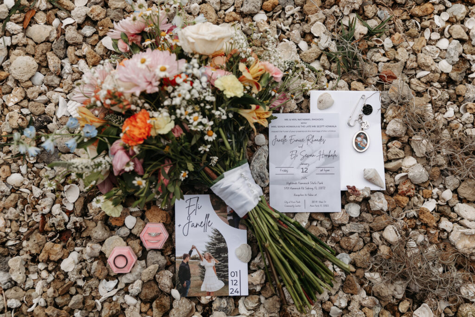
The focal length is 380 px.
direct distance the pink hexagon ring box at (x=154, y=235)–the surface at (x=38, y=1): 46.6 cm.
distance from camera to the pink hexagon ring box at (x=154, y=235): 64.0 cm.
the gray stone at (x=260, y=166) depth value: 65.3 cm.
measured depth of the photo announcement card at (x=209, y=248): 65.0 cm.
far object the surface at (x=307, y=9) vs the surface at (x=268, y=242): The surface at (x=307, y=9).
viewer distance to the safety pin: 68.1 cm.
